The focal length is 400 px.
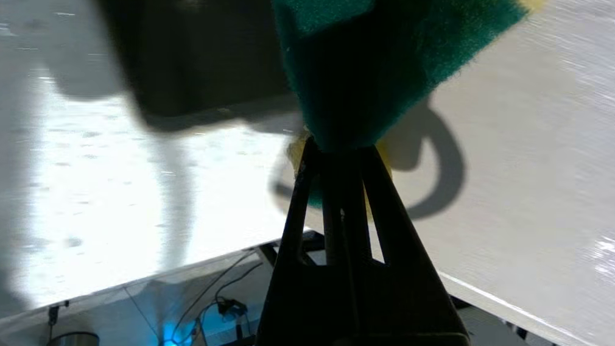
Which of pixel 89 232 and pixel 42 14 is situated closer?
pixel 42 14

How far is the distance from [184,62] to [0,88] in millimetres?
69

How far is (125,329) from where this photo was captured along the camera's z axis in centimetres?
162.1

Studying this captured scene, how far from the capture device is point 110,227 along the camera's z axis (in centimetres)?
20.9

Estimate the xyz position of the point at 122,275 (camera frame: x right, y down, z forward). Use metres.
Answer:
(-0.110, 0.060, 0.236)

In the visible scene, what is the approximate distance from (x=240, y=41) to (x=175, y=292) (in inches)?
63.96

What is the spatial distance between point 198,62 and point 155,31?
21mm

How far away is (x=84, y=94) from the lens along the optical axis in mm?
161

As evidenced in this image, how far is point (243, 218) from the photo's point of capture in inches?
9.35

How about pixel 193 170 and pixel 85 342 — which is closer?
pixel 193 170

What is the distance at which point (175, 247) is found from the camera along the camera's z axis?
23.5cm

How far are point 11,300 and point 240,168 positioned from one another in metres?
0.150

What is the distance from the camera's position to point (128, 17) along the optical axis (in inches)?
5.86

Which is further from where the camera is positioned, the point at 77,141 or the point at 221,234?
the point at 221,234

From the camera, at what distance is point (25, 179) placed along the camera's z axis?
6.95 inches

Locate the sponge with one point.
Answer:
(376, 27)

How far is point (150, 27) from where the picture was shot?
6.05 inches

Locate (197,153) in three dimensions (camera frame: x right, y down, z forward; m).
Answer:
(-0.055, -0.010, 0.197)
